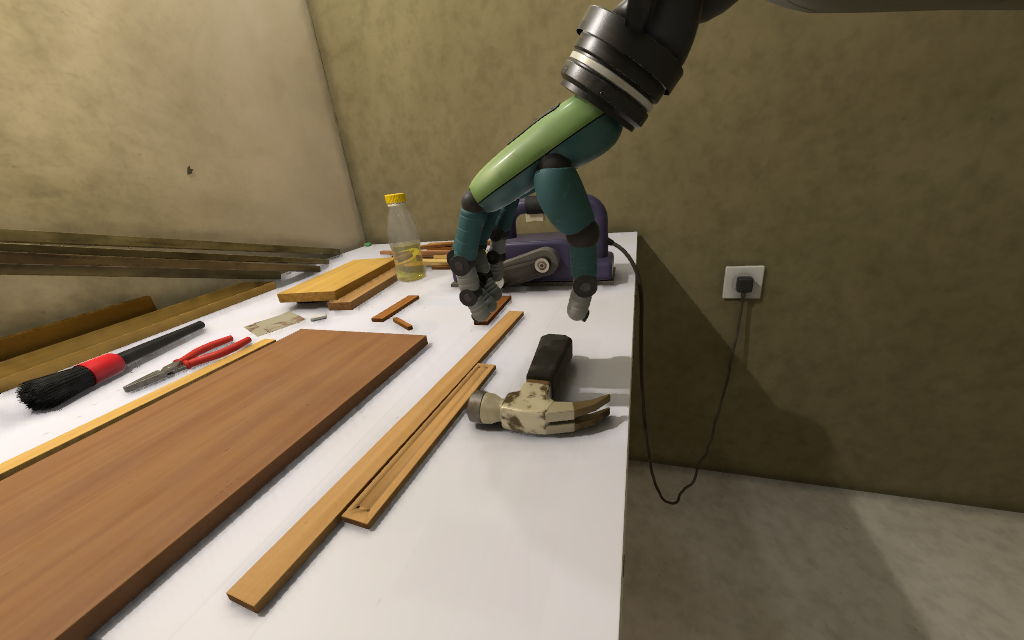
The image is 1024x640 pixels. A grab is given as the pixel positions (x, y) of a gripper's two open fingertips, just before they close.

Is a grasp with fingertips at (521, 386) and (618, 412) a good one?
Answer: Yes

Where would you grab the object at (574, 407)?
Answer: [[513, 365], [589, 387]]

